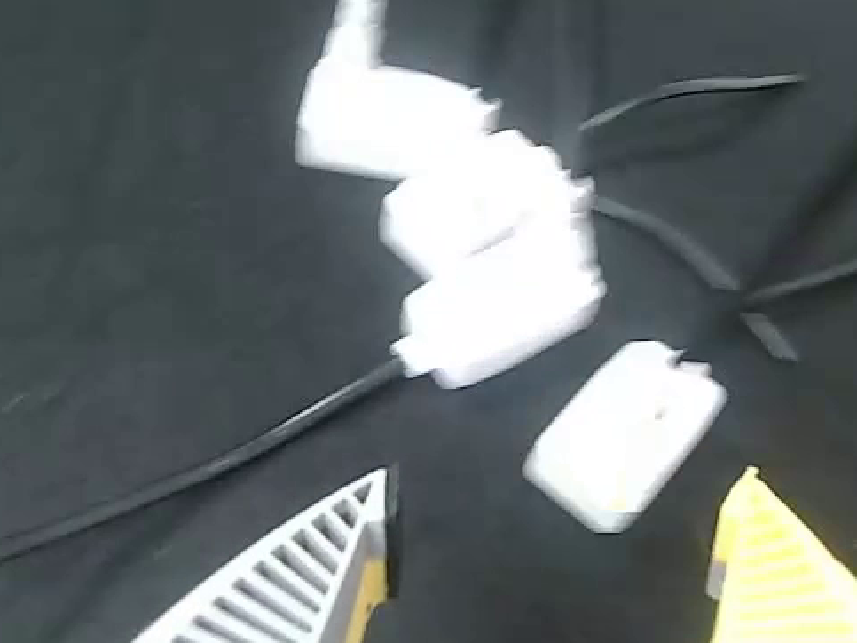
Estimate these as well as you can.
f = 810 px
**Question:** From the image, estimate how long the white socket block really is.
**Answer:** 5.3cm

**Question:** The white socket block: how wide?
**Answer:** 3.2cm

